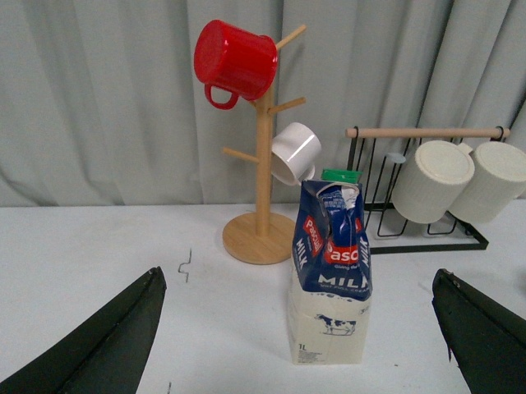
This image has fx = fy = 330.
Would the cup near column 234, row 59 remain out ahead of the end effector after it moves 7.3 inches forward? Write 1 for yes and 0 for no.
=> 1
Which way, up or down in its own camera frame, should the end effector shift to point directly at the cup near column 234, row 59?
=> up
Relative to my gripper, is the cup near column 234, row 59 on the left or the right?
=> left
